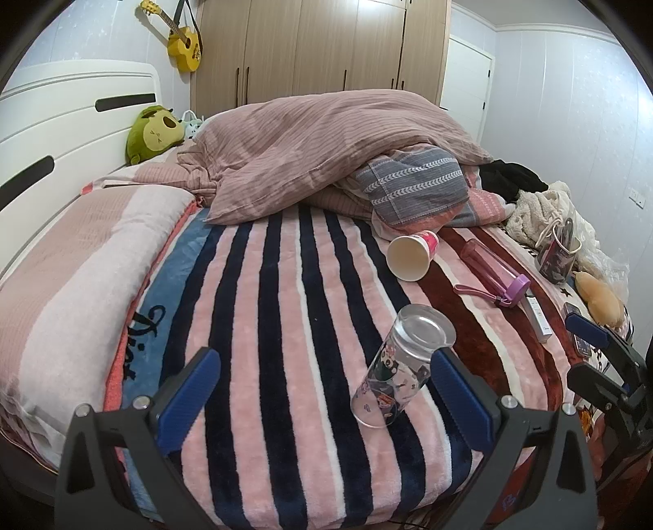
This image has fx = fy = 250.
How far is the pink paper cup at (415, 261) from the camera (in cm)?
43.6
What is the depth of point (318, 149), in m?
0.550
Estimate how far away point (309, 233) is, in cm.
56.1
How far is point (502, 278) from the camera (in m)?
0.429
